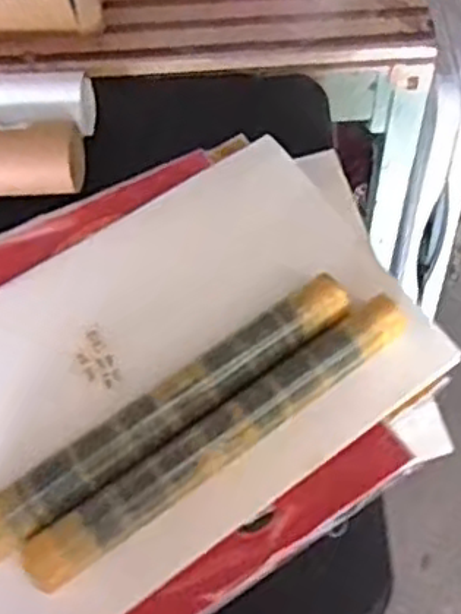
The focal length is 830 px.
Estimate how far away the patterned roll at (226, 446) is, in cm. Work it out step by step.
Edge pixels: (29, 574), (398, 310)
Actual size ≈ 38.9 cm
Size in the image = √((398 − 29)² + (574 − 310)²) = 454 px
Distance from the camera = focal length × actual size ÷ size in the image = 830 × 38.9 ÷ 454 = 71.1 cm
